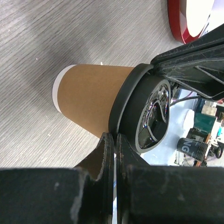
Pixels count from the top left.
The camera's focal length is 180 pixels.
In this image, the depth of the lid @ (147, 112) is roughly 15 centimetres.
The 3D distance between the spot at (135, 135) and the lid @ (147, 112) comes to 2 centimetres.
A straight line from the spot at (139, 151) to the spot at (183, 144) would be 73 centimetres long.
